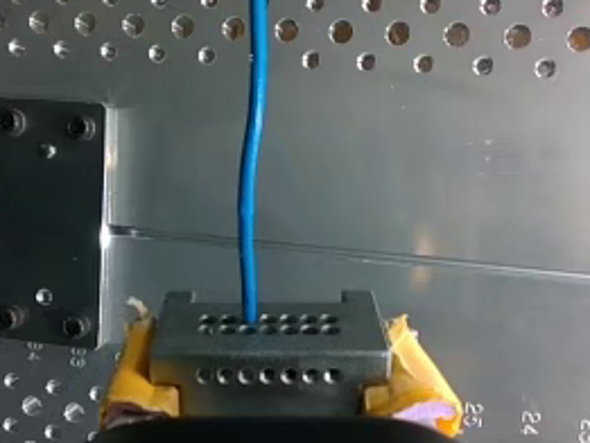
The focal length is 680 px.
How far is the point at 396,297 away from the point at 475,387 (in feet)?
0.144

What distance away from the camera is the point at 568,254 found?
24.3cm

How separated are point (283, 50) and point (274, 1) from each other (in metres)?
0.018

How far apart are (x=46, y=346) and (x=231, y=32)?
5.91 inches

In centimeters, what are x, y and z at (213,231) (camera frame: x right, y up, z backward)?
(-3.2, -0.4, -26.4)

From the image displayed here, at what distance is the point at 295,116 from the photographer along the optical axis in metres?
0.255

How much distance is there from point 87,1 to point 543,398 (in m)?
0.227

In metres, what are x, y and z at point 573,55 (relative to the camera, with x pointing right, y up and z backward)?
(0.093, 0.055, -0.237)

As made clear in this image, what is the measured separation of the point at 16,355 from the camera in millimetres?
284

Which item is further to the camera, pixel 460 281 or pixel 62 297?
pixel 62 297

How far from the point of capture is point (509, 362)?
9.85 inches

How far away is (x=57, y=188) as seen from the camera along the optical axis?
0.269 meters

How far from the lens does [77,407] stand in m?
0.283

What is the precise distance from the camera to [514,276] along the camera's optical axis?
9.73 inches

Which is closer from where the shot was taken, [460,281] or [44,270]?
[460,281]

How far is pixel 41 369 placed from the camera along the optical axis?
283 mm

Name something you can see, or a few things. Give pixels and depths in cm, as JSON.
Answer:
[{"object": "black bolted plate", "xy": [46, 218], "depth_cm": 27.2}]
